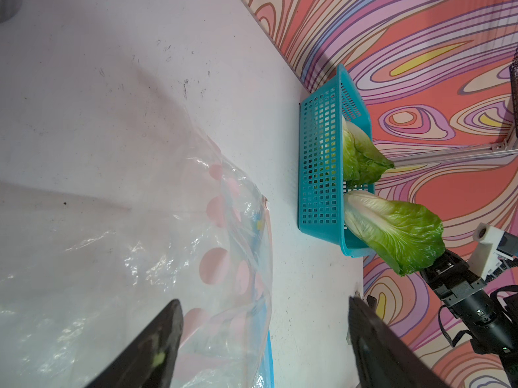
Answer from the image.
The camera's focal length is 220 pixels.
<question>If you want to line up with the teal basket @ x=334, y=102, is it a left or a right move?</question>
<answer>right</answer>
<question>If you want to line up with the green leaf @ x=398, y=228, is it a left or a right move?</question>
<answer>right</answer>
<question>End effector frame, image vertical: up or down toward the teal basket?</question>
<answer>up</answer>
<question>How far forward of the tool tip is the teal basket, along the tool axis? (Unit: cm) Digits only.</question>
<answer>38.9</answer>
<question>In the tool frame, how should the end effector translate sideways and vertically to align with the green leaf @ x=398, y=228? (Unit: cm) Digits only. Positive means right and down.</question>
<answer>(24.3, 15.5)</answer>
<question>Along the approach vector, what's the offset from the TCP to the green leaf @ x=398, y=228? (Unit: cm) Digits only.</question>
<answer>26.4</answer>
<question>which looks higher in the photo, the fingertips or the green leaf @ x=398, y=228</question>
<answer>the green leaf @ x=398, y=228</answer>
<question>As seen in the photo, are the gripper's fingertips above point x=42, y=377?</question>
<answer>yes</answer>
